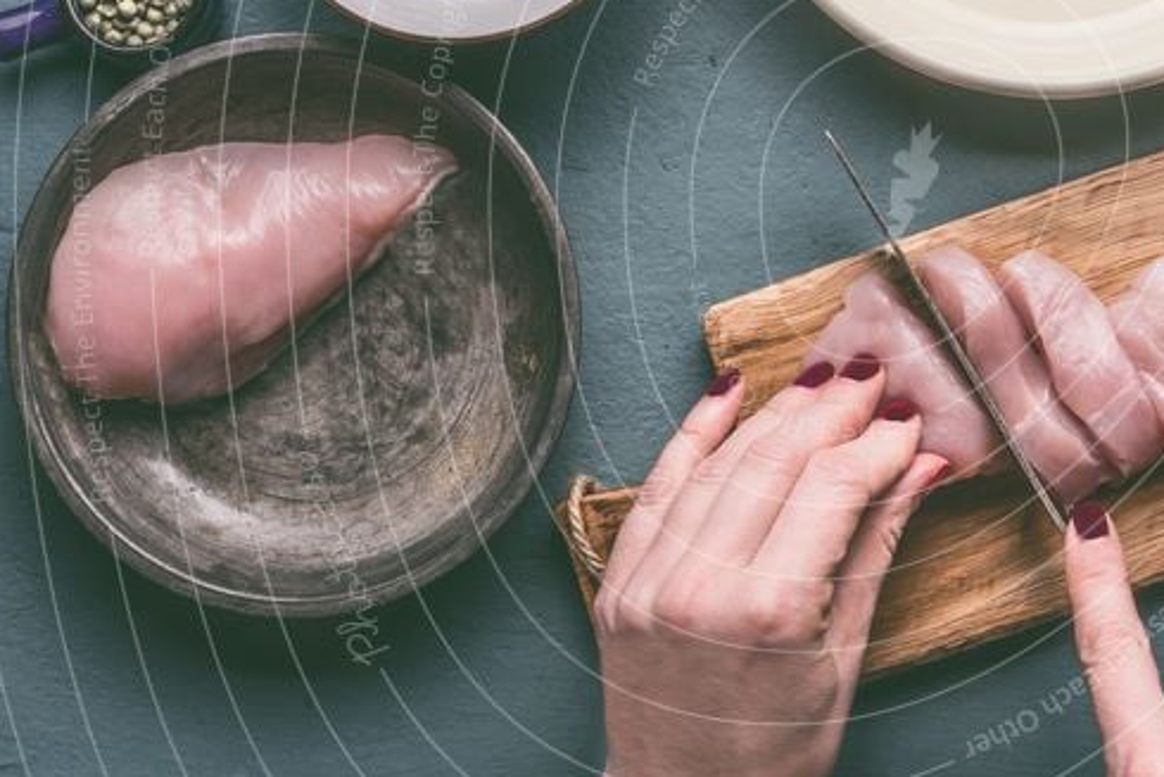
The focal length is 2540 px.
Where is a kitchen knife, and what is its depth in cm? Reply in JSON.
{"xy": [953, 345], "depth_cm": 87.7}
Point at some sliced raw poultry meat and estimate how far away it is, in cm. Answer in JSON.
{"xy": [1079, 357], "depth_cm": 87.2}
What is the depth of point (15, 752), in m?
0.892
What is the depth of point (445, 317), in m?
0.889
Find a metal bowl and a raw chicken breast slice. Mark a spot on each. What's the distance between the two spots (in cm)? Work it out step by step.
Metal bowl: at (350, 383), depth ≈ 89.1 cm
Raw chicken breast slice: at (222, 260), depth ≈ 86.4 cm
Difference in the image plane ≈ 5.8 cm
Depth difference = 89.1 - 86.4 = 2.7 cm
Straight-line distance = √(difference in the image plane² + depth difference²) = √(5.8² + 2.7²) = 6.4 cm
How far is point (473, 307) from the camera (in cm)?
88.8
